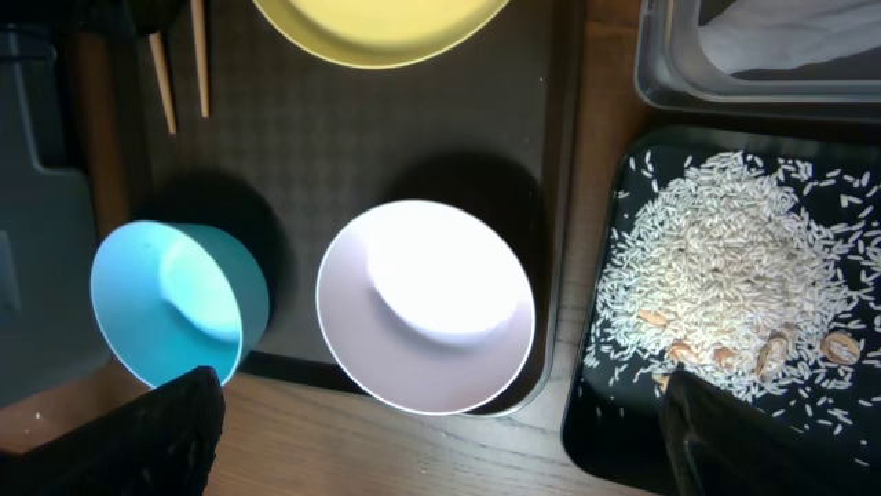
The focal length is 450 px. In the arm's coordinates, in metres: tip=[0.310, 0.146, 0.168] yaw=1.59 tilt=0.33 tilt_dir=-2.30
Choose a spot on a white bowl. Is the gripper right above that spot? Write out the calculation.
White bowl: at (423, 291)
Going straight down, the gripper lands at: (512, 246)
Gap right in the image ≈ -0.054 m
Gap up in the image ≈ -0.030 m
Image right, in the arm's axes = (cos(yaw), sin(yaw)) = (cos(1.59), sin(1.59)) = (-0.019, 1.000)
Image up, in the arm's axes = (-sin(yaw), cos(yaw)) = (-1.000, -0.019)
Move = gap right × image right + gap up × image up = -0.054 × (-0.019, 1.000) + (-0.030) × (-1.000, -0.019) = (0.031, -0.053) m
New position = tip + move = (0.310, 0.146) + (0.031, -0.053) = (0.341, 0.093) m
Length of the move = √(0.031² + (-0.053)²) = 0.061 m
Lined up (within 0.02 m)? 0.061 ≥ 0.02, so no
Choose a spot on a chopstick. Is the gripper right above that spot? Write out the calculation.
Chopstick: at (157, 48)
Going straight down, the gripper lands at: (512, 246)
Gap right in the image ≈ -0.235 m
Gap up in the image ≈ 0.122 m
Image right, in the arm's axes = (cos(yaw), sin(yaw)) = (cos(1.59), sin(1.59)) = (-0.019, 1.000)
Image up, in the arm's axes = (-sin(yaw), cos(yaw)) = (-1.000, -0.019)
Move = gap right × image right + gap up × image up = -0.235 × (-0.019, 1.000) + 0.122 × (-1.000, -0.019) = (-0.118, -0.237) m
New position = tip + move = (0.310, 0.146) + (-0.118, -0.237) = (0.192, -0.091) m
Length of the move = √((-0.118)² + (-0.237)²) = 0.265 m
Lined up (within 0.02 m)? 0.265 ≥ 0.02, so no
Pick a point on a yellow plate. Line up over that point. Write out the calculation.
Yellow plate: at (362, 33)
Going straight down, the gripper lands at: (512, 246)
Gap right in the image ≈ -0.089 m
Gap up in the image ≈ 0.121 m
Image right, in the arm's axes = (cos(yaw), sin(yaw)) = (cos(1.59), sin(1.59)) = (-0.019, 1.000)
Image up, in the arm's axes = (-sin(yaw), cos(yaw)) = (-1.000, -0.019)
Move = gap right × image right + gap up × image up = -0.089 × (-0.019, 1.000) + 0.121 × (-1.000, -0.019) = (-0.119, -0.091) m
New position = tip + move = (0.310, 0.146) + (-0.119, -0.091) = (0.191, 0.055) m
Length of the move = √((-0.119)² + (-0.091)²) = 0.150 m
Lined up to begin with (within 0.02 m)? 0.150 ≥ 0.02, so no
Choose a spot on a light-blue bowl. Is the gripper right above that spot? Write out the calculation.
Light-blue bowl: at (179, 283)
Going straight down, the gripper lands at: (512, 246)
Gap right in the image ≈ -0.246 m
Gap up in the image ≈ -0.041 m
Image right, in the arm's axes = (cos(yaw), sin(yaw)) = (cos(1.59), sin(1.59)) = (-0.019, 1.000)
Image up, in the arm's axes = (-sin(yaw), cos(yaw)) = (-1.000, -0.019)
Move = gap right × image right + gap up × image up = -0.246 × (-0.019, 1.000) + (-0.041) × (-1.000, -0.019) = (0.046, -0.245) m
New position = tip + move = (0.310, 0.146) + (0.046, -0.245) = (0.356, -0.099) m
Length of the move = √(0.046² + (-0.245)²) = 0.249 m
Lined up (within 0.02 m)? 0.249 ≥ 0.02, so no
